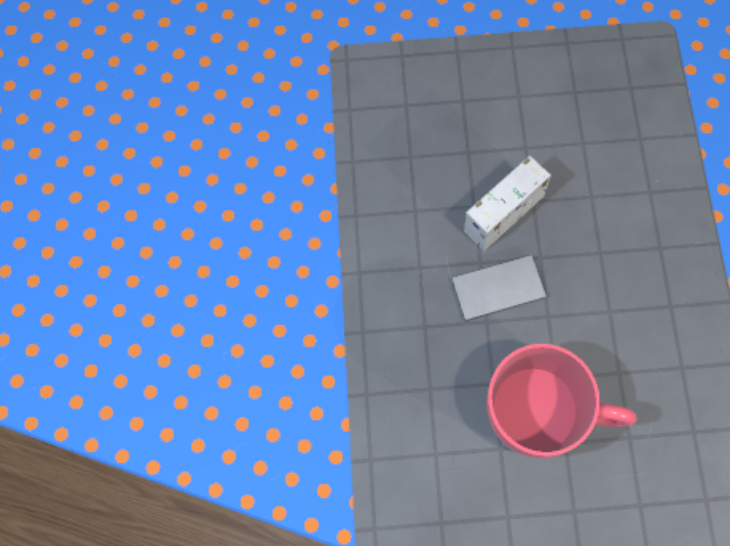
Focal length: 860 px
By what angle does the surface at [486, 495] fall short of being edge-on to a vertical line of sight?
90 deg

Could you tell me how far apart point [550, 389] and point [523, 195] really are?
0.145 meters

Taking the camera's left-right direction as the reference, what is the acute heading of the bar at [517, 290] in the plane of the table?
15 deg

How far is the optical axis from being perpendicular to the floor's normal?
73 deg

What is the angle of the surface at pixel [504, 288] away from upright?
90 deg

